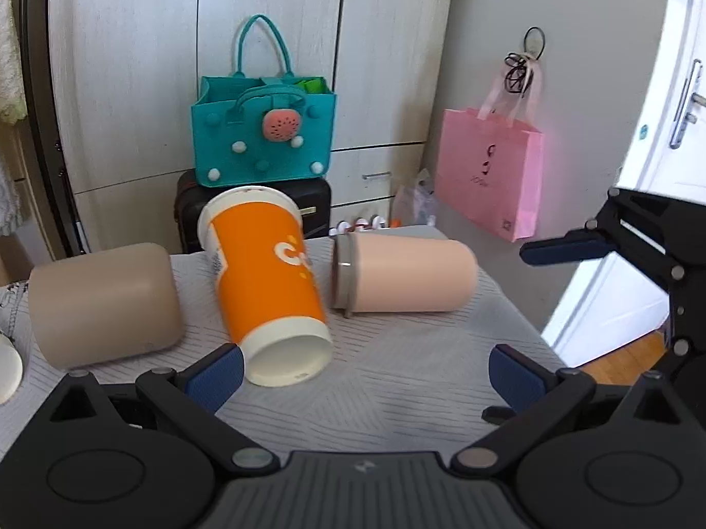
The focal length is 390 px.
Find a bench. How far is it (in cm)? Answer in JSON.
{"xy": [398, 382], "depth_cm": 25.7}
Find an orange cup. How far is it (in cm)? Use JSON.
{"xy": [269, 284], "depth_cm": 23.0}
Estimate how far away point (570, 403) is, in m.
0.075
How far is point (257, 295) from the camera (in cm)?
22.5
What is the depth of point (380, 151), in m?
1.125
